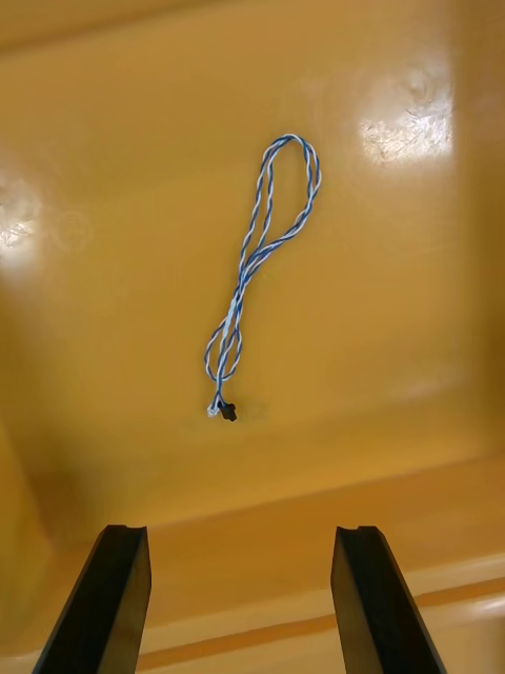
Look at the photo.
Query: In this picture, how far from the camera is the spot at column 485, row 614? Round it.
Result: approximately 0.20 m
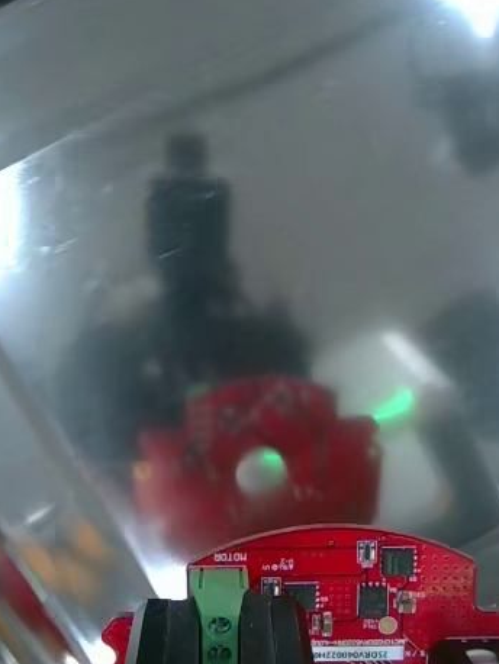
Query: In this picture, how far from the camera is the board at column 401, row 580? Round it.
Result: approximately 0.11 m
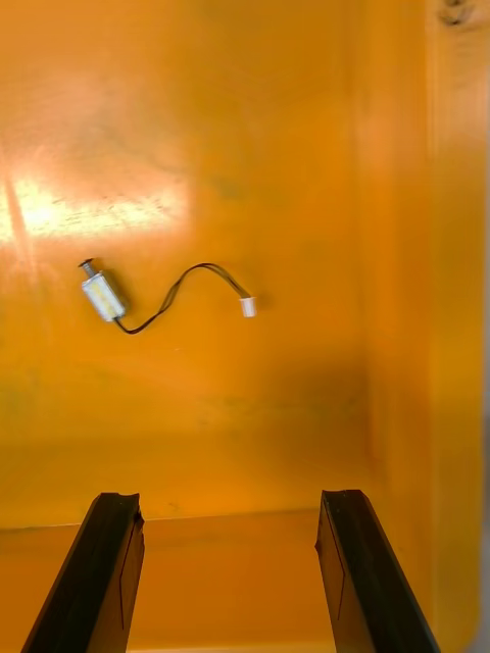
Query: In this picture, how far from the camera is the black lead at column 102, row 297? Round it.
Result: approximately 0.18 m
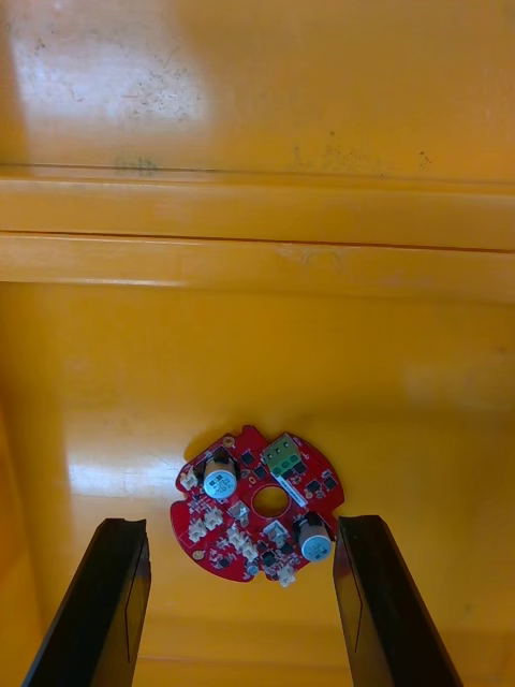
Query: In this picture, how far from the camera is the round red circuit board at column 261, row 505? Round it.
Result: approximately 0.23 m
